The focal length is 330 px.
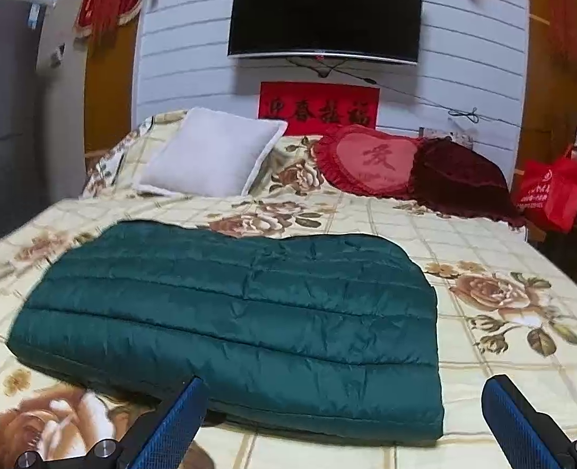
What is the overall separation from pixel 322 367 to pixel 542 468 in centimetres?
17.8

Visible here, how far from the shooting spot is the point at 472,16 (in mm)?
995

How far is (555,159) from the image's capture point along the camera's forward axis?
3.529ft

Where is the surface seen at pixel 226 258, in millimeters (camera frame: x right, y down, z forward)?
(-62, 23, 324)

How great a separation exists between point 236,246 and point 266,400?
0.186 m

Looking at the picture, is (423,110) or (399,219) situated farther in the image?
(423,110)

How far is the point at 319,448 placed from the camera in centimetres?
20.3

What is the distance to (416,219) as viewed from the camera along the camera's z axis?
30.99 inches

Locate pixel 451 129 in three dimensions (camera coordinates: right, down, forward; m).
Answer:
(0.660, -0.468, 1.207)

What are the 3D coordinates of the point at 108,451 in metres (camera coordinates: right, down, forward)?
(-0.049, 0.051, 0.061)

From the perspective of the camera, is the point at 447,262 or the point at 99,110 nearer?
the point at 447,262

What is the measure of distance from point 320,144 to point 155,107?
81.1cm

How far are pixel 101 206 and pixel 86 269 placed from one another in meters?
0.688

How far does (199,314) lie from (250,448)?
0.109 meters

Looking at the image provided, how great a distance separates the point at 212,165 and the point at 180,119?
390 mm

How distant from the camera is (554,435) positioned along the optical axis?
50 millimetres

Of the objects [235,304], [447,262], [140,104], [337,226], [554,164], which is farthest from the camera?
[140,104]

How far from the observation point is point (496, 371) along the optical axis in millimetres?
267

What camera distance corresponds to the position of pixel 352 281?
29.8cm

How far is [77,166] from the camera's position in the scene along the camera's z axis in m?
1.541

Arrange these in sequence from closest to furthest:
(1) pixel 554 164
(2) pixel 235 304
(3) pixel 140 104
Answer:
(2) pixel 235 304 < (1) pixel 554 164 < (3) pixel 140 104

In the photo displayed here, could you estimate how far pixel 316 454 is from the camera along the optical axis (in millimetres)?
197

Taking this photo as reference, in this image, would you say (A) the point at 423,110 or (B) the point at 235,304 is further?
(A) the point at 423,110
